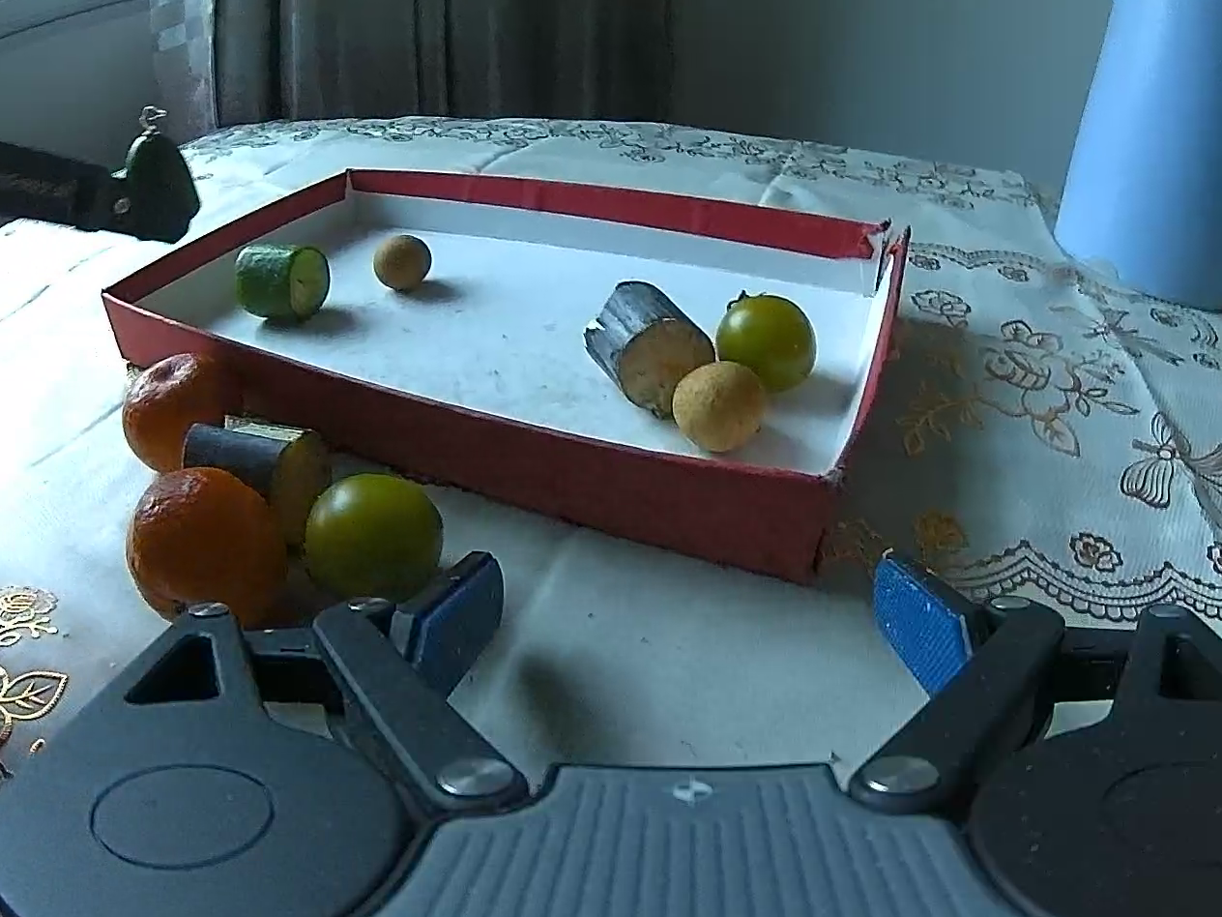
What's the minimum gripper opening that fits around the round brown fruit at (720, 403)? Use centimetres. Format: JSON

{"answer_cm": 2.9}

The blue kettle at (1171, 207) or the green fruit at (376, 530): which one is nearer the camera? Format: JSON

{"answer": "green fruit"}

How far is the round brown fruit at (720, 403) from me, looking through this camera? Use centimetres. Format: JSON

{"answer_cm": 21.7}

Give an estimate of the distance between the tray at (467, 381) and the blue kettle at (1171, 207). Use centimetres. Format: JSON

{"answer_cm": 40.7}

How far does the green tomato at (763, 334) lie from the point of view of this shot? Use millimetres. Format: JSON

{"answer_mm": 245}

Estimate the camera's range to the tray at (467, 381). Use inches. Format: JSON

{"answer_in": 10.3}

